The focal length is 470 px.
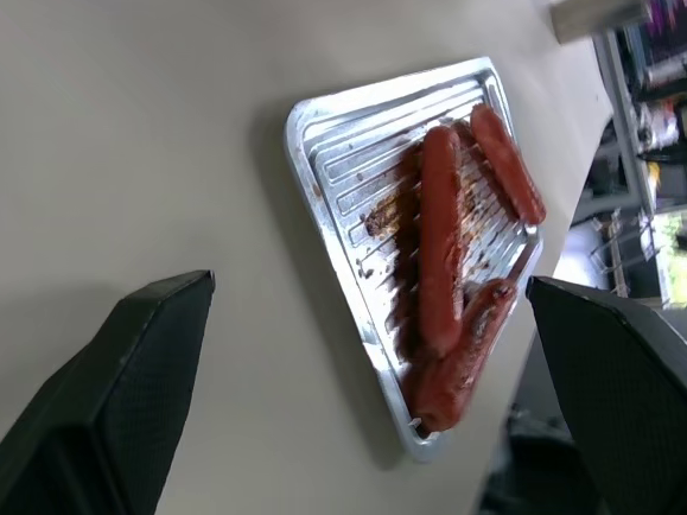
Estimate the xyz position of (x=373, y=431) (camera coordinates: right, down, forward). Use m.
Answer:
(0.011, 0.063, 0.170)

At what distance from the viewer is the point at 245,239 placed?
13.7 centimetres

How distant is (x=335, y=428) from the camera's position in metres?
0.154

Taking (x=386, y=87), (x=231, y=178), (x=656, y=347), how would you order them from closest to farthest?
(x=656, y=347)
(x=231, y=178)
(x=386, y=87)

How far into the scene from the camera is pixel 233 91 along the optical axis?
0.467 ft

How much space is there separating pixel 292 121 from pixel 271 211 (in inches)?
1.32

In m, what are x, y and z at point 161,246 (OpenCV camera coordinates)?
(-0.045, -0.003, 0.117)

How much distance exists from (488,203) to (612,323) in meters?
0.216

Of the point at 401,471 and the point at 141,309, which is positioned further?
the point at 401,471

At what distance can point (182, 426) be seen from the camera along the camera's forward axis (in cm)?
8.3

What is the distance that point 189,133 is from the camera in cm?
12.9

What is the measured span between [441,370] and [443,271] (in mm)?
41

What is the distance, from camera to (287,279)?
0.147m

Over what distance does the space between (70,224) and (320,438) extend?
0.096 m

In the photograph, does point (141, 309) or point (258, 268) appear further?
point (258, 268)

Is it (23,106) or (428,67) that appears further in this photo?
(428,67)

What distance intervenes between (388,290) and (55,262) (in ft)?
0.407

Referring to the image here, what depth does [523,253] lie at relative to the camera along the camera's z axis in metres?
0.306

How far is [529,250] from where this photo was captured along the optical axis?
0.310m

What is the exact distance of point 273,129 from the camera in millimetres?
153

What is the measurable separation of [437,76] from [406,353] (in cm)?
15.0

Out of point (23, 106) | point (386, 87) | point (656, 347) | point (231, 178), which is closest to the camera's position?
point (656, 347)

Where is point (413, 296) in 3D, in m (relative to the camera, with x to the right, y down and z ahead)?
(0.030, 0.017, 0.204)
